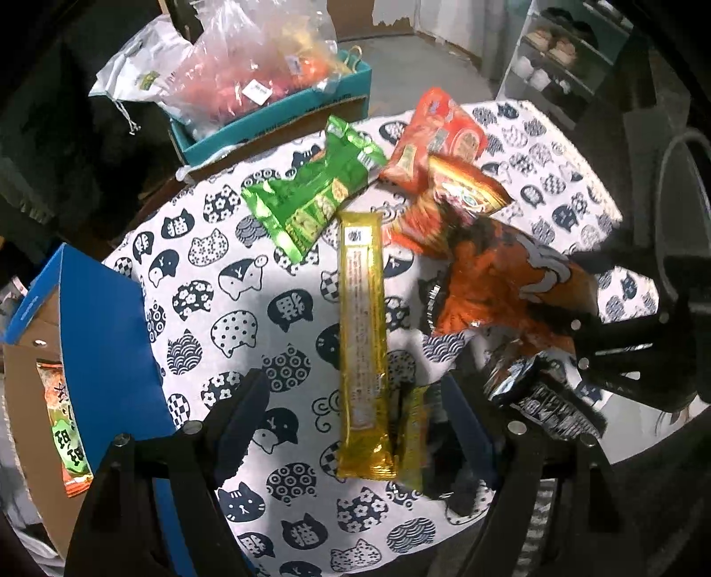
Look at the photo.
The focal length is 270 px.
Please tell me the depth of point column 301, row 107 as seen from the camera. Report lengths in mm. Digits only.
350

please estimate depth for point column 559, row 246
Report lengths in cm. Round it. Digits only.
25

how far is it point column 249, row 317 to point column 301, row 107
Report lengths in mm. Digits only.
347

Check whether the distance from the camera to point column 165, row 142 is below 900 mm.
yes

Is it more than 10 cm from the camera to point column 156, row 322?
yes

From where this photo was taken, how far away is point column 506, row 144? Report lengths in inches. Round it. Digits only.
11

